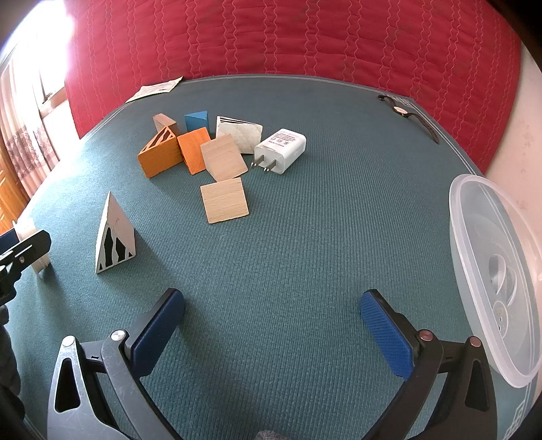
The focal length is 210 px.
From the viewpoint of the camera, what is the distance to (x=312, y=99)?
0.306 m

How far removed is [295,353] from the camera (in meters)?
0.096

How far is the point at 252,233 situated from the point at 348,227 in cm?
6.9

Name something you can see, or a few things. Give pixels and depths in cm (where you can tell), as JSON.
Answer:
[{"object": "white charger plug", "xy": [282, 148], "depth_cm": 16.7}, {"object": "wristwatch", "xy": [400, 110], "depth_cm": 30.3}, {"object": "clear plastic container", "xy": [491, 270]}]

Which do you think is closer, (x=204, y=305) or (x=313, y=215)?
(x=204, y=305)

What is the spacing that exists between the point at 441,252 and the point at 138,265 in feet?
0.768

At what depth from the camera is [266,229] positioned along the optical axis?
14.4cm

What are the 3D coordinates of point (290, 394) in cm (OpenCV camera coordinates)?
(0.9, 8.4, 8.2)

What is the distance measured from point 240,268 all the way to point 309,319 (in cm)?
5.1

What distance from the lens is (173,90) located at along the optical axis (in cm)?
38.1

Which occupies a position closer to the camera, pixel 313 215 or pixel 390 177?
pixel 313 215

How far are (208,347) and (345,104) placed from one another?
38.2cm

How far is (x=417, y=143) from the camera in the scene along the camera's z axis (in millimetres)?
239

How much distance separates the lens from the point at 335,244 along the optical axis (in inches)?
5.38

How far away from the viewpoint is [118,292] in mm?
112

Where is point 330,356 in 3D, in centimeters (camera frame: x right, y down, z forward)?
(3.2, 6.8, 9.4)

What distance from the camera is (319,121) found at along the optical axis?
251 mm

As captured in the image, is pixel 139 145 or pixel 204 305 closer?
pixel 204 305
